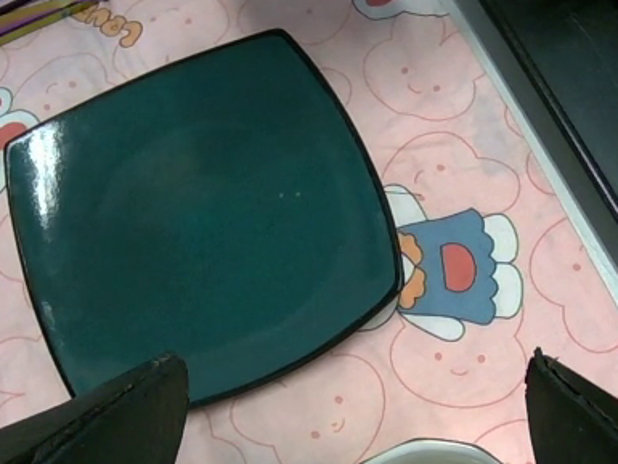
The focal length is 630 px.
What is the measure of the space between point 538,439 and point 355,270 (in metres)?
0.184

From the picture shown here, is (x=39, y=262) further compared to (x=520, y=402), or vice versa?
(x=39, y=262)

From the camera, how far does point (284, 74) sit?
355mm

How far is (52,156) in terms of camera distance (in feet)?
1.186

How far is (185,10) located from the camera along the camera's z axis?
404 mm

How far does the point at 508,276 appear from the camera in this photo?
31.3 cm

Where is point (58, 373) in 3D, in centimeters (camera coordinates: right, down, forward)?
(-12.5, 7.1, 32.4)

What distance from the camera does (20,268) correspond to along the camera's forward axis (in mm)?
366

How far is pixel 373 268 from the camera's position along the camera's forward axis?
0.307 metres

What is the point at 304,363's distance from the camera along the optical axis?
30.0cm

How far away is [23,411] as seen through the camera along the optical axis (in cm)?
33.6

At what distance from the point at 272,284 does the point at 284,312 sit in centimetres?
1.7

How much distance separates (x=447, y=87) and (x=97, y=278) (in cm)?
21.5

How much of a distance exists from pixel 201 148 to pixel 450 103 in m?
0.139

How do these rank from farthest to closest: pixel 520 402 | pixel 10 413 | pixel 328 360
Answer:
pixel 10 413 → pixel 328 360 → pixel 520 402

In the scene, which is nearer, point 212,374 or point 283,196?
point 212,374

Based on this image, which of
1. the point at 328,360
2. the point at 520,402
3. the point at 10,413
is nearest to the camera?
the point at 520,402

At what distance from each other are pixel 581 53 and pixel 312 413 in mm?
247

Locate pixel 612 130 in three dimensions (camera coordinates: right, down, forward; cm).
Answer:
(16.4, -5.5, 32.9)

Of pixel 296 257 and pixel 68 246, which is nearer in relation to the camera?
pixel 296 257

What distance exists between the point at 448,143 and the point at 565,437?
9.85 inches

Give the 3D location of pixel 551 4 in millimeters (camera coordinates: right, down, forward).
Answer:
(140, -131, 362)

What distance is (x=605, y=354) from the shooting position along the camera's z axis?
11.39 inches
